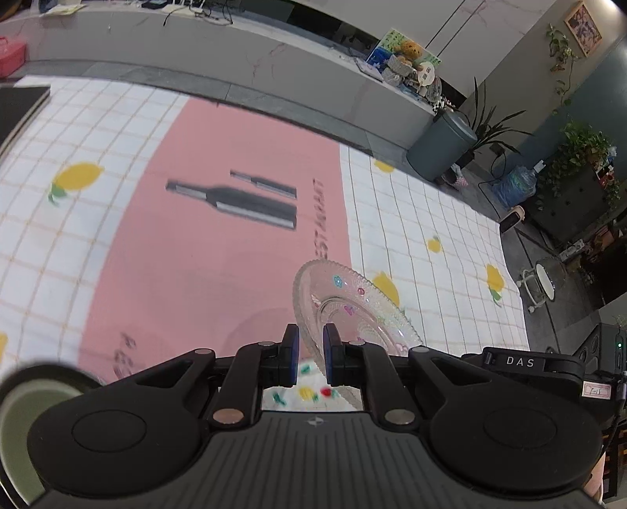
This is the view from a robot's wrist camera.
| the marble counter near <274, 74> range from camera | 1.2 m. |
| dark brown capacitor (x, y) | Dark brown capacitor not visible. |
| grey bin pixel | <441, 147> |
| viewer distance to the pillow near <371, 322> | Pillow not visible. |
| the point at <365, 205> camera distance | 0.5 m. |
